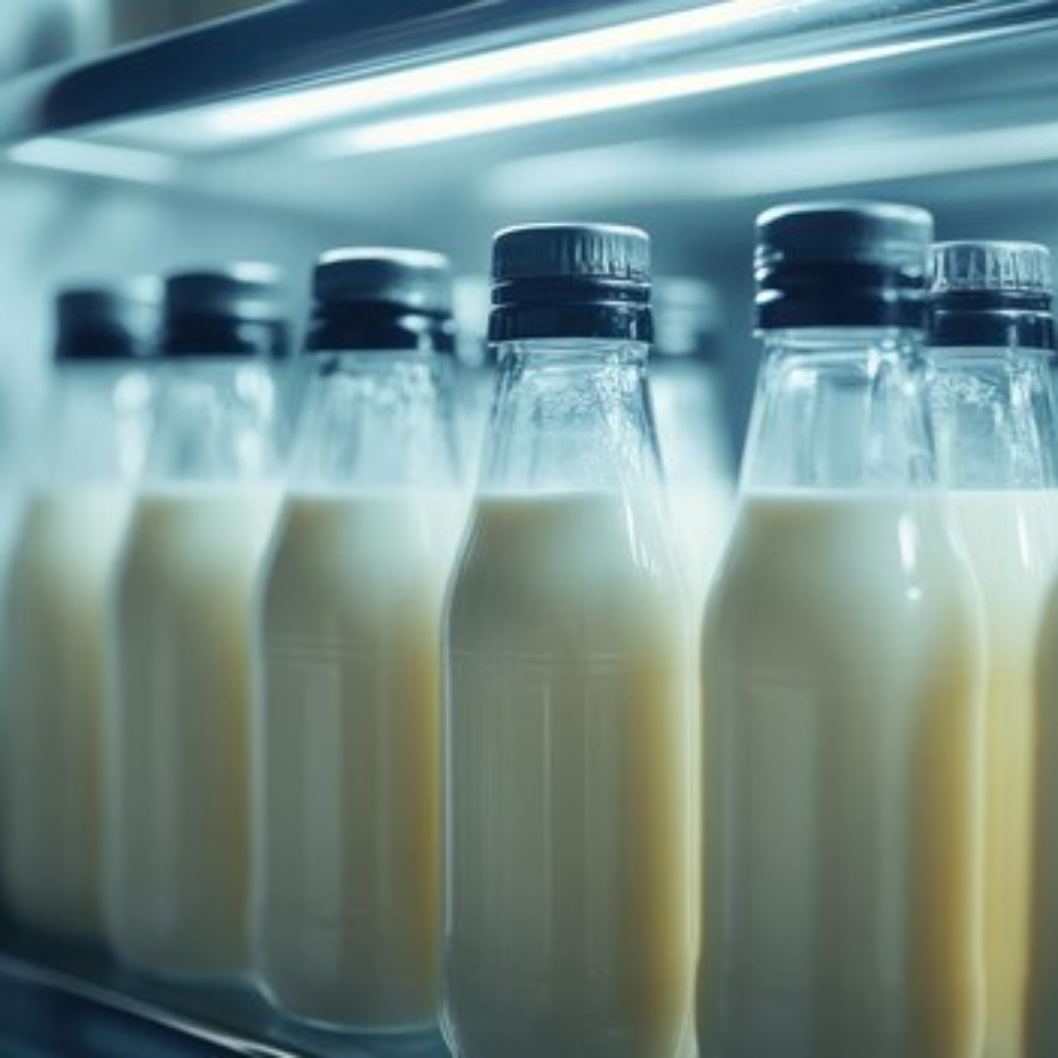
Query: How far off is the blurred bottle in background at 360,655 from whoever took this picture? A rough figure will do. Don't use digits.
Result: sixty-two centimetres
Query: How far into the scene is the spot at 1005,519, counting from the camera? A rough figure will do. Don't use digits.
Result: fifty-seven centimetres
Query: Which one is less deep in the scene, the spot at 733,697 or the spot at 393,390?
Result: the spot at 733,697
Query: Please tell me the depth of the spot at 824,827 as seen from the camera. A rough figure will do. Don't use digits.
Result: fifty-three centimetres
Query: The blurred bottle in background at 360,655 to the spot at 733,697, how far? A rough figure will do. Don't use digits.
Result: twelve centimetres
Query: what is distance between the spot at 824,827 and the spot at 393,390
A rough figure will do. Don't use digits.
Result: eighteen centimetres
